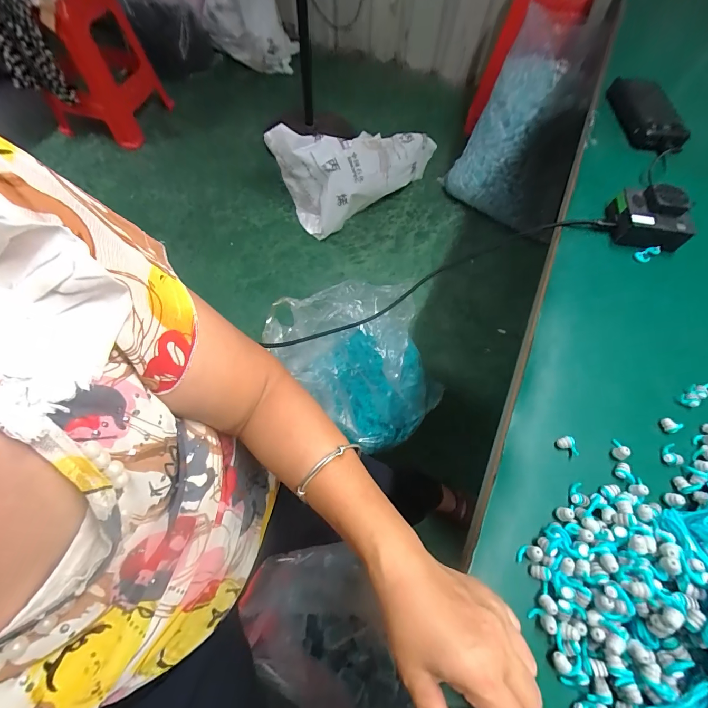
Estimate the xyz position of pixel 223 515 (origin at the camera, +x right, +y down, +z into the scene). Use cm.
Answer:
(-12.0, 14.9, 32.1)

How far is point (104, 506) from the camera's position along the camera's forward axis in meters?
0.19

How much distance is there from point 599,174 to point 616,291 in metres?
0.25

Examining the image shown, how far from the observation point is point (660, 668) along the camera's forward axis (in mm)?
241

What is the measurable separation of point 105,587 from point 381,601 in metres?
0.17

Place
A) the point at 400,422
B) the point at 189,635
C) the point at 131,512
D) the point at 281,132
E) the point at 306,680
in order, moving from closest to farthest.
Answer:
the point at 131,512 → the point at 189,635 → the point at 306,680 → the point at 400,422 → the point at 281,132

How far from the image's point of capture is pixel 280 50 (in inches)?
67.62

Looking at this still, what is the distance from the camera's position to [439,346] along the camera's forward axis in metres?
1.15

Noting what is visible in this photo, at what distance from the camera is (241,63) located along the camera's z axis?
1.88 m

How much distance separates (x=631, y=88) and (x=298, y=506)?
83.7cm

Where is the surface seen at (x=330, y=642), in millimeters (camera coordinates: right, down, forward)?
(-47, 578, 699)

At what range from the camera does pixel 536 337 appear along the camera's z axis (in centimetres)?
38.4

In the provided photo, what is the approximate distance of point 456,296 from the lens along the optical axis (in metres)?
1.24

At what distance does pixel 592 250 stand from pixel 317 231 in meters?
1.06

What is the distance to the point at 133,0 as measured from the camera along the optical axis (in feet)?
5.46

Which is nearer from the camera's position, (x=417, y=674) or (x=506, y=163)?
(x=417, y=674)

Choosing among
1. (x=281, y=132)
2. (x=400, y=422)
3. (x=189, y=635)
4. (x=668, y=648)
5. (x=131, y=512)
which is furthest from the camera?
(x=281, y=132)

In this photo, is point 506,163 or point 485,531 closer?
point 485,531

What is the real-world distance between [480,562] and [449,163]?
1529 millimetres

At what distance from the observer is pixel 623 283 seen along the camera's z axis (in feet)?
1.43

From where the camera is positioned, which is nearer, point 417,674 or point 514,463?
point 417,674

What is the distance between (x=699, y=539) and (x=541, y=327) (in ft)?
0.72

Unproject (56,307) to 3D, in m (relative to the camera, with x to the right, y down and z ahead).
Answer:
(-0.138, -0.021, 0.161)
